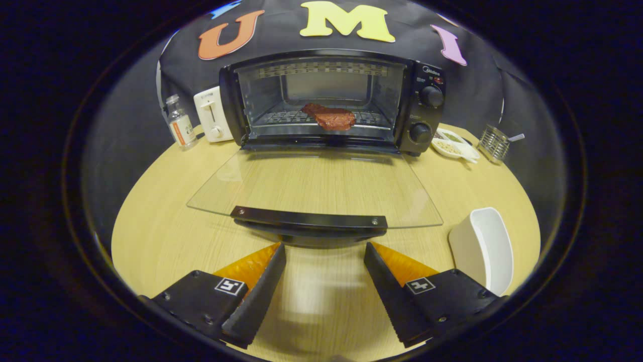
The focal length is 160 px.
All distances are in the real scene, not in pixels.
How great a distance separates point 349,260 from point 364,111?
1.041 feet

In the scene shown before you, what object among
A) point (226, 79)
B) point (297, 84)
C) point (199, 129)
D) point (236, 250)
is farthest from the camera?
point (199, 129)

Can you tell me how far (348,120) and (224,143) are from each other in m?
0.316

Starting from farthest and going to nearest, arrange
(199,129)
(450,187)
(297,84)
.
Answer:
(199,129) > (297,84) > (450,187)

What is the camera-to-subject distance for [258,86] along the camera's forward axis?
24.7cm

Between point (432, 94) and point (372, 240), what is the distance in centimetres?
23.7

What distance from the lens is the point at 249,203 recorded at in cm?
18.7

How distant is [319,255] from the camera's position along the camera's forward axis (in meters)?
0.139

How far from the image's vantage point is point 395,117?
0.744 feet

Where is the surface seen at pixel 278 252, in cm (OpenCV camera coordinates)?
(-4.0, 6.7, 12.0)

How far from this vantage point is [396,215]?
0.174 m

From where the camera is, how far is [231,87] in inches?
7.13

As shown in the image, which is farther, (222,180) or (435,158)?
(435,158)

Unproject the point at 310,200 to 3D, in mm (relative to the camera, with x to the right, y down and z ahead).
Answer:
(-19, 23, 194)

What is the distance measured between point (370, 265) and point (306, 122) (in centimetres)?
26.3

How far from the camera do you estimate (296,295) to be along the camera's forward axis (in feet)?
0.339

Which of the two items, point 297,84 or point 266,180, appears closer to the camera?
point 266,180

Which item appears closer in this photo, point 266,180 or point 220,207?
point 220,207

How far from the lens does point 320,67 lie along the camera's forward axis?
22.4cm

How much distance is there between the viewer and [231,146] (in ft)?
1.061

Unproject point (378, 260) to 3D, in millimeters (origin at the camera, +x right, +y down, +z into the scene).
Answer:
(40, 68, 107)

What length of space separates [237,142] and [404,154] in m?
0.325

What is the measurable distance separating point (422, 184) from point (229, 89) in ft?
1.174
